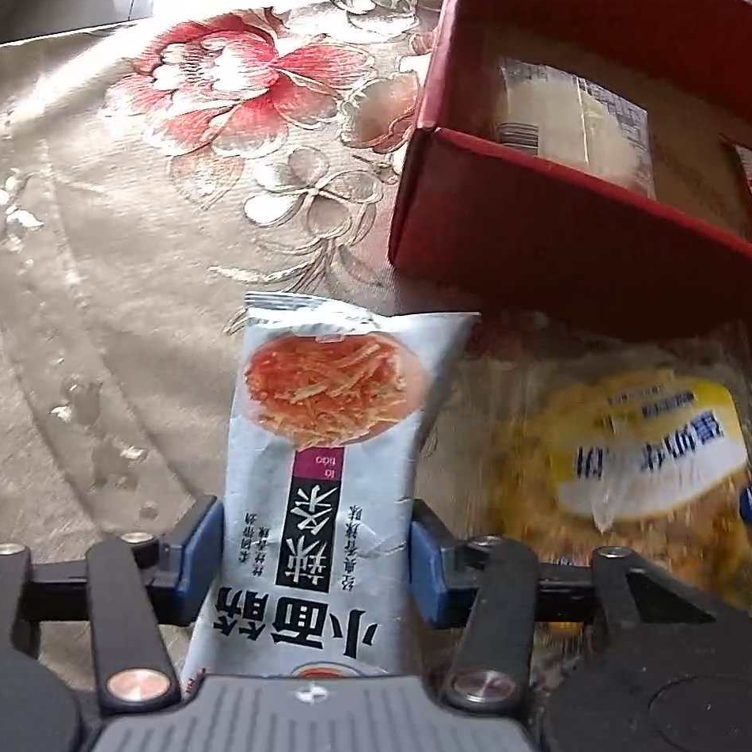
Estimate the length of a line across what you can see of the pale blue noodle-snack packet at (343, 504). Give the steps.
True size ≈ 4.3 cm
Edges: (225, 485), (410, 515)
Size in the image = √((410 - 225)² + (515 - 485)²) = 187 px
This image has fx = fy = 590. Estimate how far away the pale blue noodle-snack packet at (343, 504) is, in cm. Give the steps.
Depth = focal length × true size / size in the image = 590 × 4.3 / 187 = 13.6 cm
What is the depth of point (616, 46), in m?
0.234
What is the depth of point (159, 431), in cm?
17.3
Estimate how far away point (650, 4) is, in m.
0.206
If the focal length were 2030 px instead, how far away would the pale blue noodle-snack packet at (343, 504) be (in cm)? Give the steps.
Depth = focal length × true size / size in the image = 2030 × 4.3 / 187 = 46.7 cm
